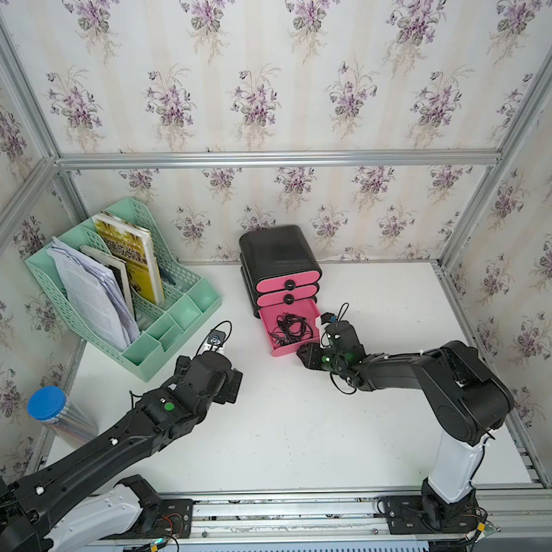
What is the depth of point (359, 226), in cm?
117.2
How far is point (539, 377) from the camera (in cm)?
88.5
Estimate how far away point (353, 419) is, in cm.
88.9
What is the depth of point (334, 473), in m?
0.814
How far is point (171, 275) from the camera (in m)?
1.162
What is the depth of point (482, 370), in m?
0.533
